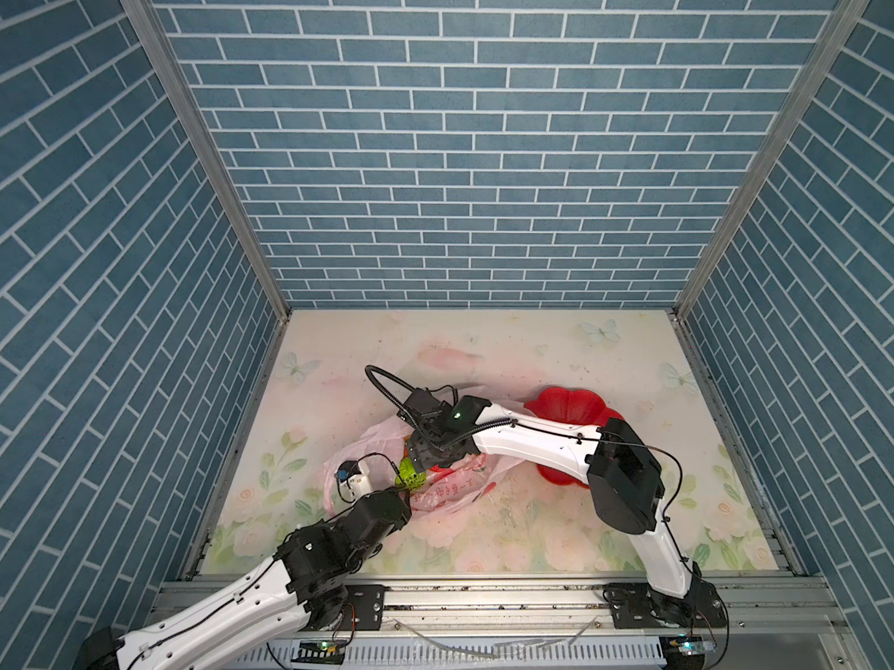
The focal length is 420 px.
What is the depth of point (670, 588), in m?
0.628
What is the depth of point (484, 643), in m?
0.720
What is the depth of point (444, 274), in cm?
117.6
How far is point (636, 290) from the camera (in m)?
1.220
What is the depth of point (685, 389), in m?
1.068
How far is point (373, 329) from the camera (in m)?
1.194
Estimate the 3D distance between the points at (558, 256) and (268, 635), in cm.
99.2
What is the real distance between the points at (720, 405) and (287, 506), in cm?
107.3
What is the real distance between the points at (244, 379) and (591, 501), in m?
0.911
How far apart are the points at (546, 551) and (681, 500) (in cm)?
31.7
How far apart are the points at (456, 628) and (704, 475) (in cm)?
61.3
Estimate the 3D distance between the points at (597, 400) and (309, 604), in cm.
70.4
